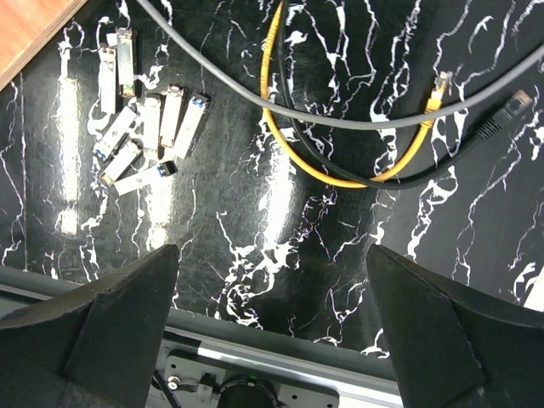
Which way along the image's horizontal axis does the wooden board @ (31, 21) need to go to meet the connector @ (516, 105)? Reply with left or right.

right

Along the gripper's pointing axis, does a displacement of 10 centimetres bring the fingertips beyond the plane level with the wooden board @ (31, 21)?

no

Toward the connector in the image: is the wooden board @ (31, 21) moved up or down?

down

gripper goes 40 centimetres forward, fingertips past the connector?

yes

